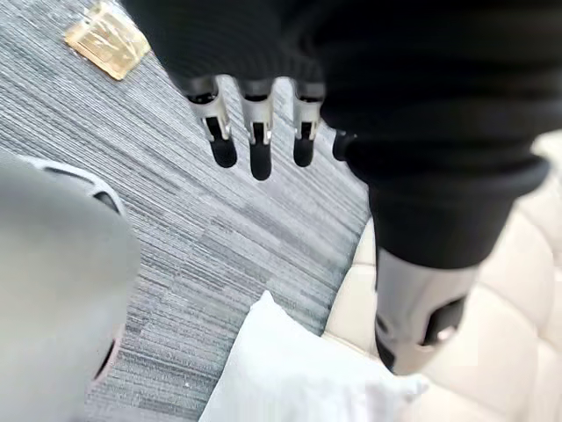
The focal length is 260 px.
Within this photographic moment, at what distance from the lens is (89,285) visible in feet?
0.617

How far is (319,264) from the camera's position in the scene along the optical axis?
786mm

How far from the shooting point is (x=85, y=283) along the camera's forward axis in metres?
0.185

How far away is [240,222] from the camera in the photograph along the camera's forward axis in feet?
2.165

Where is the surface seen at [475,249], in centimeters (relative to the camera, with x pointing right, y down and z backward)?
(4.5, 0.7, -6.5)

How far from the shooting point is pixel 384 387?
0.378m

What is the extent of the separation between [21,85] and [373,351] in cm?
80.5

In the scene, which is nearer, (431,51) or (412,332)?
(431,51)

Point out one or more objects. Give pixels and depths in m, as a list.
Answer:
- white cushion (291, 378): 0.450 m

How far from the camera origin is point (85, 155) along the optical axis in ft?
1.597

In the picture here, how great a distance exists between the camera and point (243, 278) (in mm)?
656

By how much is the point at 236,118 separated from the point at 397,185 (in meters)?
0.669

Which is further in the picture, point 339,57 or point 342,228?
point 342,228

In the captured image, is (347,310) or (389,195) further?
(347,310)

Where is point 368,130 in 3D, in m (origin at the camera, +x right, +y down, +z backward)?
(0.018, -0.020, -0.061)

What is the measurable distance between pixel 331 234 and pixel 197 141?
0.456 m

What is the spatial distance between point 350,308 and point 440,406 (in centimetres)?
27.2

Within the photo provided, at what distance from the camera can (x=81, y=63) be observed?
0.488 metres
